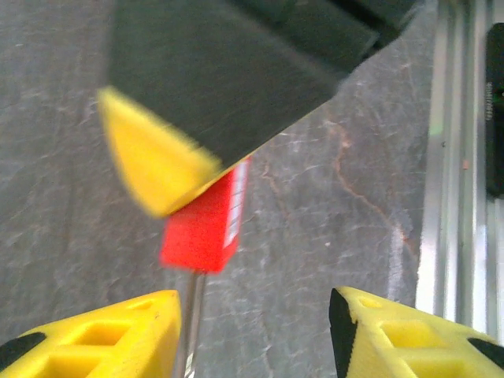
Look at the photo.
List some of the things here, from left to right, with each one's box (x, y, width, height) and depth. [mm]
black plastic part: [109, 0, 290, 168]; 67 mm
red screwdriver: [160, 158, 90, 220]; 97 mm
aluminum profile rail: [416, 0, 88, 343]; 244 mm

